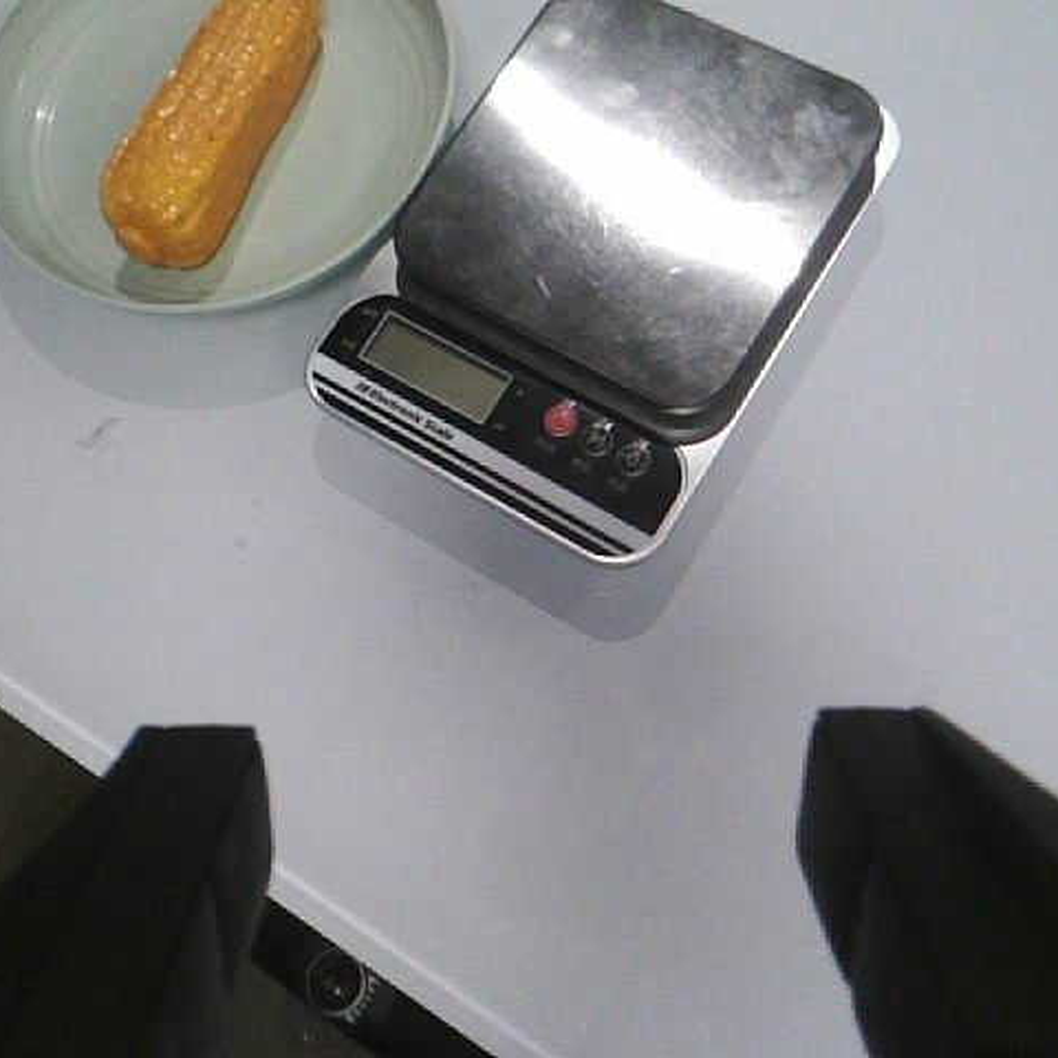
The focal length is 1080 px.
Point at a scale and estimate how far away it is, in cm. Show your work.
Position in the image: (596, 274)
Edges: (439, 158), (774, 354)
Apparent size = sqrt((774 - 439)^2 + (354 - 158)^2) = 388 px
True size: about 14.0 cm
Depth = focal length * true size / apparent size = 1080 * 14.0 / 388 = 39.0 cm
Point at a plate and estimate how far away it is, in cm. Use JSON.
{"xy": [71, 67], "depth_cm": 46.3}
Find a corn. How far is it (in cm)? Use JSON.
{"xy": [175, 186], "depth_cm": 40.1}
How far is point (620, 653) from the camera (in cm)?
37.4
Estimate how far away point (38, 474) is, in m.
0.418
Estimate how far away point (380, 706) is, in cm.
37.7
